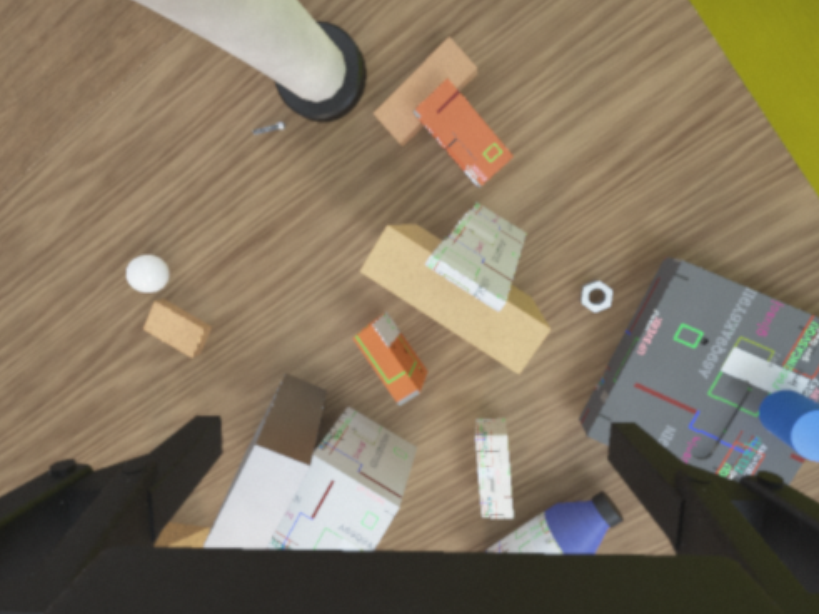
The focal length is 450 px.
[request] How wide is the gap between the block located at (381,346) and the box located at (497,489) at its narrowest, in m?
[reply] 0.069 m.
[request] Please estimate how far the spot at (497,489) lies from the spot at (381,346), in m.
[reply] 0.181 m.
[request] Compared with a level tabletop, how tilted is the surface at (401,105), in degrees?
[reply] 0°.
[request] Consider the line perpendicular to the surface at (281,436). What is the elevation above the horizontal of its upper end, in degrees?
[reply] 0°.
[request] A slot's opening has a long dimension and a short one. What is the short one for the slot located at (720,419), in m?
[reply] 0.019 m.
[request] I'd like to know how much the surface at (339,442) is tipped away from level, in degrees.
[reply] 90°.
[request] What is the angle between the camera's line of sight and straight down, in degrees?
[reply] 14°.
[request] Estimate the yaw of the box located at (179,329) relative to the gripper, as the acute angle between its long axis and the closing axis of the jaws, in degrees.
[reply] 27°.
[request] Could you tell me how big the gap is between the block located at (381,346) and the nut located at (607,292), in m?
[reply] 0.168 m.
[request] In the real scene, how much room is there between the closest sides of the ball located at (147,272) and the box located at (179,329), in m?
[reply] 0.011 m.
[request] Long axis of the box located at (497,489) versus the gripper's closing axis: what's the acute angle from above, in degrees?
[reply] 84°.
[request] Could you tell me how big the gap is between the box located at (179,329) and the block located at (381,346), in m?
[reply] 0.181 m.
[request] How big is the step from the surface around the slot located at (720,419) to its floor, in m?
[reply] 0.004 m.
